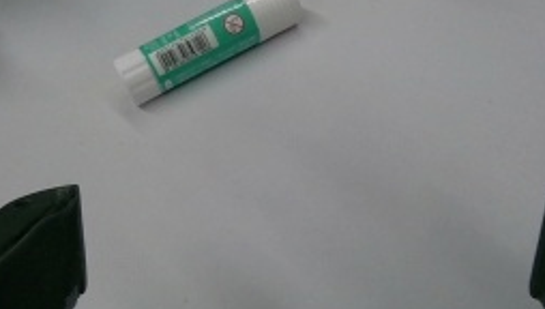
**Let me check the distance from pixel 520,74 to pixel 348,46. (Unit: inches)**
3.0 in.

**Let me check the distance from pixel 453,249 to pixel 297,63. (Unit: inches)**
4.7 in.

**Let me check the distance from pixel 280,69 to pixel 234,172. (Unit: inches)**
2.5 in.

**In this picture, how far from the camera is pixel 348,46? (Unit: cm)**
23.3 cm.

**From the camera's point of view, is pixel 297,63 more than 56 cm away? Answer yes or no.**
No.

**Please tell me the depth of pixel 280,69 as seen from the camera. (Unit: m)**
0.232 m.

